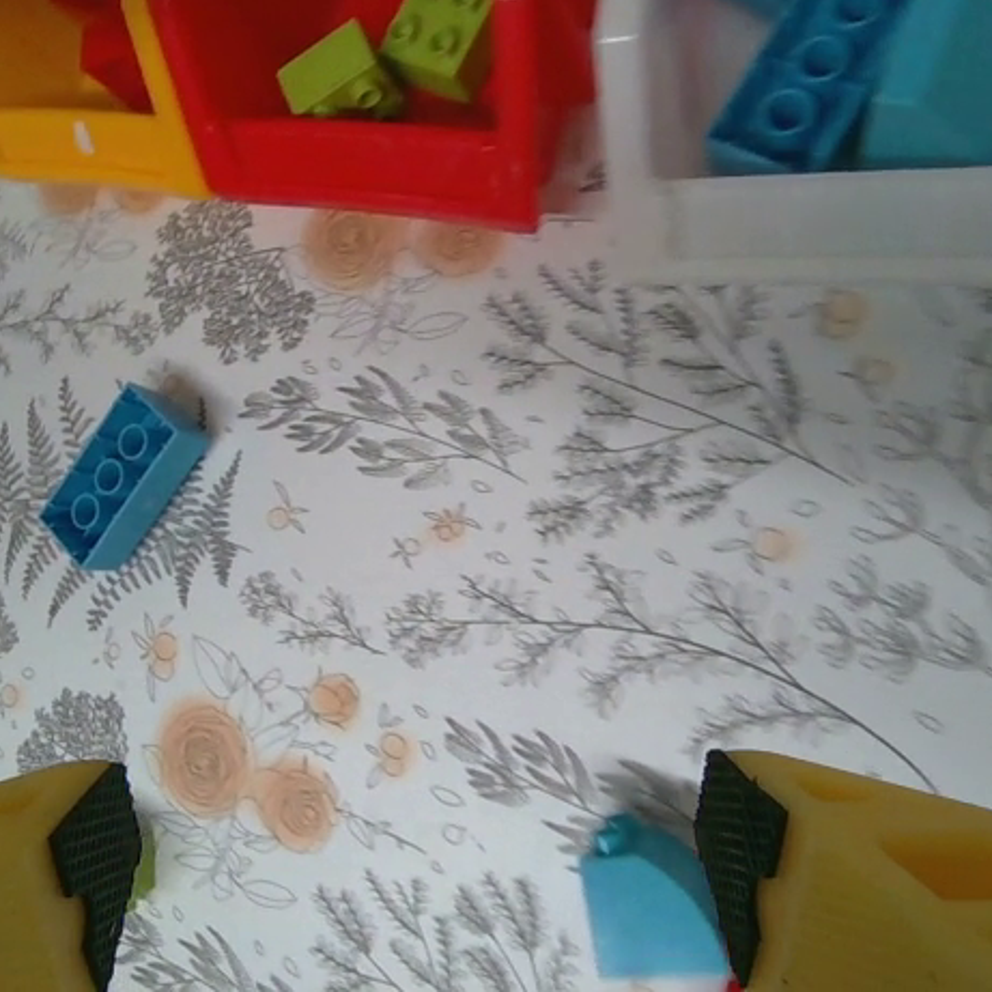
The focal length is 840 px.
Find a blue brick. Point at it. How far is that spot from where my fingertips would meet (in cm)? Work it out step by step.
Where the fingertips would meet: at (417, 795), depth ≈ 9.3 cm
Blue brick: at (125, 476), depth ≈ 30.4 cm
Forward = object depth - fingertip depth = 30.4 - 9.3 = 21.1 cm
Right of the fingertips ≈ -10.3 cm
Down from the fingertips ≈ -3.5 cm
Distance = sqrt(forward^2 + right^2 + down^2) = sqrt(21.1^2 + (-10.3)^2 + (-3.5)^2) = 23.7 cm
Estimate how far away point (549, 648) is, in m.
0.255
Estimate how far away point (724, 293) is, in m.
0.248
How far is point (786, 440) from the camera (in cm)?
23.6
